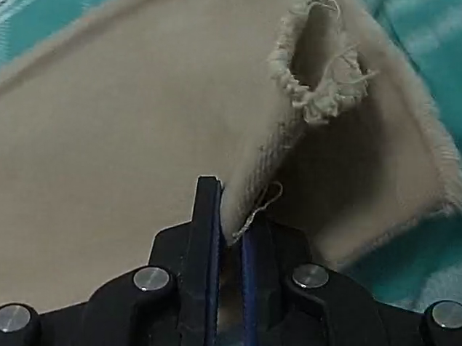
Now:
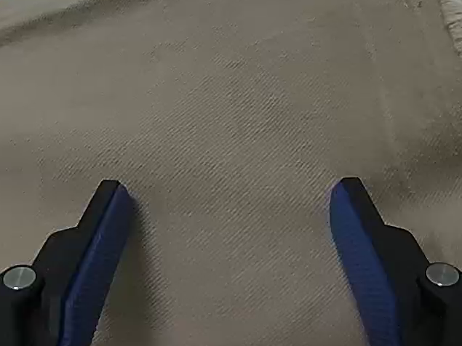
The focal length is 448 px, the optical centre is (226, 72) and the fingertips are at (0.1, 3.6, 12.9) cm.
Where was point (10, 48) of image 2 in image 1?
[19, 90]
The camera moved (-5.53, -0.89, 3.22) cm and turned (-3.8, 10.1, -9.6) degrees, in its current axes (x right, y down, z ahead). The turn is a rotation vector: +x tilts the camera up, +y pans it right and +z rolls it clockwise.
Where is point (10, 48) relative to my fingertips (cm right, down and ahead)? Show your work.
Match in image 1: (19, 90)
Lens distortion: significant, but it mostly cancels in the depth
With the camera's turn undone = (19, 90) rotated by (3.8, -10.1, 9.6) degrees = (-84, 15)
Shift in x = -84 - 10 = -94 px
Pixels from centre = -84 - 226 = -310 px
Depth = (focal length * move right - pixels from centre * move ahead) / shift = (448 * (-5.53) - (-310) * 3.22) / (-94) = (-2477.44 - (-998.2)) / (-94) = -1479.24 / (-94) = 15.7 cm
Right of the camera: about -8.3 cm
Down from the camera: about -0.9 cm
Offset = (right, down, depth) - fingertips = (-8.3, -0.9, 15.7) - (0.1, 3.6, 12.9) = (-8.4, -4.5, 2.8) cm
Between the fingers? no
